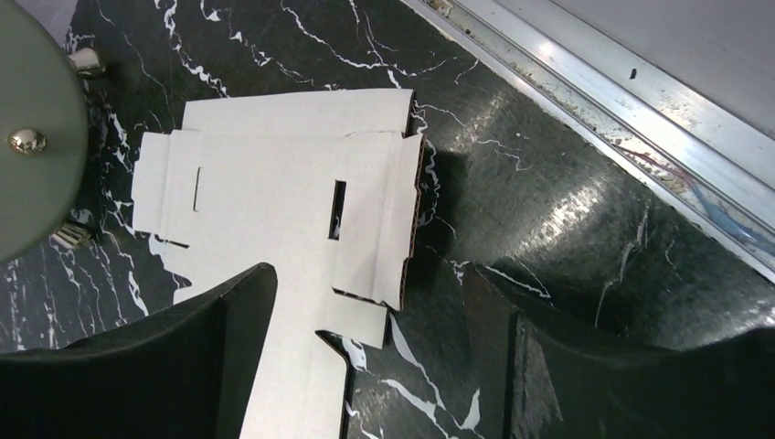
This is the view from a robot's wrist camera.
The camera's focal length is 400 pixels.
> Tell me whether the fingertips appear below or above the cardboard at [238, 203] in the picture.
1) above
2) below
2)
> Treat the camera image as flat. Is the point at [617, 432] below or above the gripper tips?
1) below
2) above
1)
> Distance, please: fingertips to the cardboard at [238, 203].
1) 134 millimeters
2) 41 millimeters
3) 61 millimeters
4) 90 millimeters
1)
